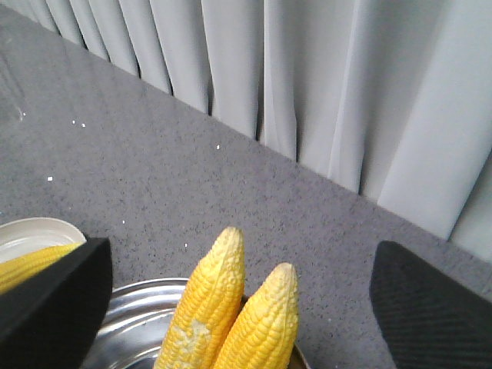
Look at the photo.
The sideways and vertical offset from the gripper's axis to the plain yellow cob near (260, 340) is 1 cm to the right and 11 cm down.
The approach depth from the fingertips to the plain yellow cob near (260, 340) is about 8 cm.
